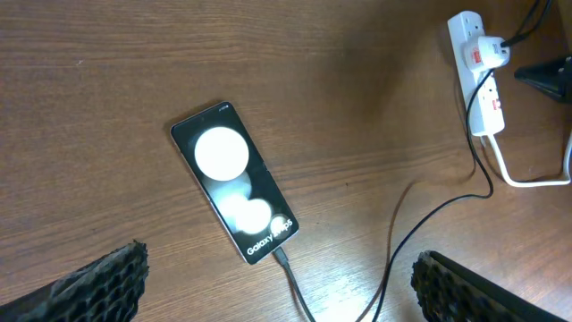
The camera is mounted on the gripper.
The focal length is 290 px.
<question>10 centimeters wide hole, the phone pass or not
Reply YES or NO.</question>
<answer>YES</answer>
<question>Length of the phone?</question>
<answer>Approximately 16.6 centimeters</answer>
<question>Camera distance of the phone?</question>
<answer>Approximately 30.1 centimeters</answer>
